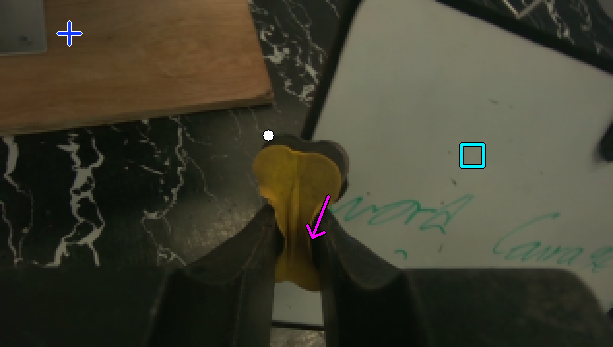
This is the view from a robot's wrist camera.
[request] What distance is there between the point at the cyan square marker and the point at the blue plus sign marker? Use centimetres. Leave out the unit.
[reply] 31
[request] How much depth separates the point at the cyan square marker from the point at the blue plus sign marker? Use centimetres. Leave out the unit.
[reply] 7
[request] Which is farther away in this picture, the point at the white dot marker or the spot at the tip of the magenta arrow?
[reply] point at the white dot marker
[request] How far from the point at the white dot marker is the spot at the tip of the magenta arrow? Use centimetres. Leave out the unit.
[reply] 17
